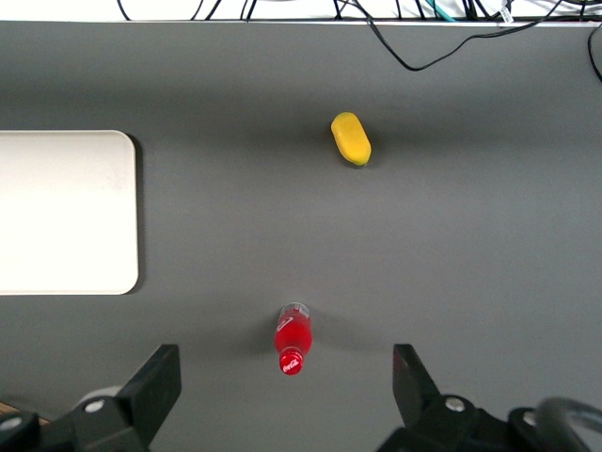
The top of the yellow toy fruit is 4.8 cm above the work surface.
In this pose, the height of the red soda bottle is 18.2 cm.
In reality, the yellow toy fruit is 4.5 cm wide.
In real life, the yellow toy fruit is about 8.5 cm long.
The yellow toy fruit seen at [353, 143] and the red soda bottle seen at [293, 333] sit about 28.9 cm from each other.
